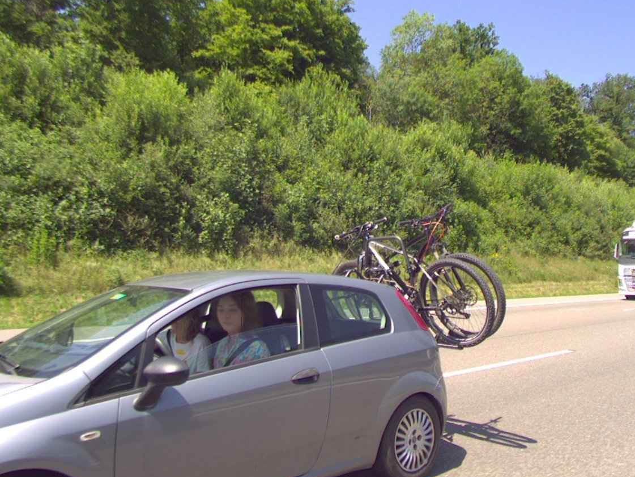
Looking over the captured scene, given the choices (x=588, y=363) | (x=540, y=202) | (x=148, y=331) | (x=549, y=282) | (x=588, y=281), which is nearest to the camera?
(x=148, y=331)

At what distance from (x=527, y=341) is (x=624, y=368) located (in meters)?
3.06

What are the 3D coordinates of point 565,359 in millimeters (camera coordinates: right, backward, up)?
(4015, -8994, -1895)

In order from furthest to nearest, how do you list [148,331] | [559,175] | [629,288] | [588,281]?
[559,175]
[588,281]
[629,288]
[148,331]

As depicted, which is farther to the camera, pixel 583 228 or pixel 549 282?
pixel 583 228

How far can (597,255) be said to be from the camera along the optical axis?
4564 cm

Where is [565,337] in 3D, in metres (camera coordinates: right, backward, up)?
(5.26, -11.79, -2.03)

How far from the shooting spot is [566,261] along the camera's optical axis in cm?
4148

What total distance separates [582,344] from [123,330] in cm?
966

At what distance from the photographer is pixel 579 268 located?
40.4 metres

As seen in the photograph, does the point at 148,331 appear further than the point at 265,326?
No

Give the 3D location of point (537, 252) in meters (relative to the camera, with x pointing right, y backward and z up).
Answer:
(15.68, -39.91, -0.98)

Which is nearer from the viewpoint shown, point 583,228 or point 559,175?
point 583,228

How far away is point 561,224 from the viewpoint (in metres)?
44.7

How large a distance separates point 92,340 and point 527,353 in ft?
25.7

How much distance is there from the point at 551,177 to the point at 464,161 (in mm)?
11744

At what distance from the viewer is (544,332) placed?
12.7 meters

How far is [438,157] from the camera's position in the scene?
37.0 m

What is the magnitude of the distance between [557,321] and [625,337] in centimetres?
356

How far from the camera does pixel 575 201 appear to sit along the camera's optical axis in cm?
4948

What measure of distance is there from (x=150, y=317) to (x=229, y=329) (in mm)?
648

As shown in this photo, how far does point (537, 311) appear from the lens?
762 inches

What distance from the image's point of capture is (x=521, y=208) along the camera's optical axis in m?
43.0
